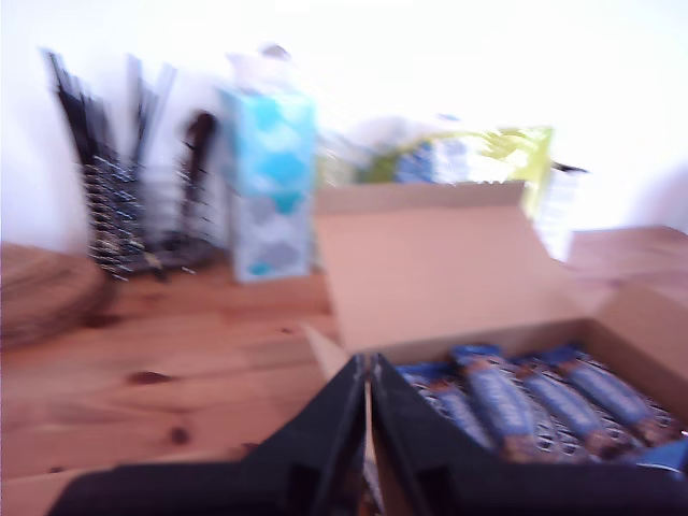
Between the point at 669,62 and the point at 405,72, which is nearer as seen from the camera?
the point at 405,72

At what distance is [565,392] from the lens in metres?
0.374

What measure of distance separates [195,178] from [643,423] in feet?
1.792

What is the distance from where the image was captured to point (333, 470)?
8.2 centimetres

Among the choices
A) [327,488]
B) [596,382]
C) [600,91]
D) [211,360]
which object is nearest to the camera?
[327,488]

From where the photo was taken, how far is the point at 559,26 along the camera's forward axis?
0.726 meters

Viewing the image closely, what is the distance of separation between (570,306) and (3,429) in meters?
0.484

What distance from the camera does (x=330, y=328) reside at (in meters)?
0.555

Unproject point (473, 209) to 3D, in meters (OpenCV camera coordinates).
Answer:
(0.122, -0.055, 0.486)

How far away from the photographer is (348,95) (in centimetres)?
69.1

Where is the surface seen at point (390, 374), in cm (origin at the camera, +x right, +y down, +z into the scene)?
(0.9, 2.6, 11.6)

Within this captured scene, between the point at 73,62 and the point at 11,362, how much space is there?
35.7 cm

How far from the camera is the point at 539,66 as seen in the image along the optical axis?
74.7cm

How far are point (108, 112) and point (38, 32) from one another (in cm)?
11.0

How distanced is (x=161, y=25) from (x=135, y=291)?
0.327m

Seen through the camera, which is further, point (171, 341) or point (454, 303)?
point (171, 341)

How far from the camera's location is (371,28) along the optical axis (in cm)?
65.9

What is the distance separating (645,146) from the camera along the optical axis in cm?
86.9

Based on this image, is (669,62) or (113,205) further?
(669,62)

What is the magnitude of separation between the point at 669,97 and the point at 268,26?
68.3 cm

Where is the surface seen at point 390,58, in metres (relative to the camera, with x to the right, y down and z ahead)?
(0.055, -0.288, 0.684)

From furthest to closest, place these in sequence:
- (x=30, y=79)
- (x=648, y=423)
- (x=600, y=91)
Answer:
(x=600, y=91) > (x=30, y=79) > (x=648, y=423)

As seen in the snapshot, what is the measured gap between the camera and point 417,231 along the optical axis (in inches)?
17.70
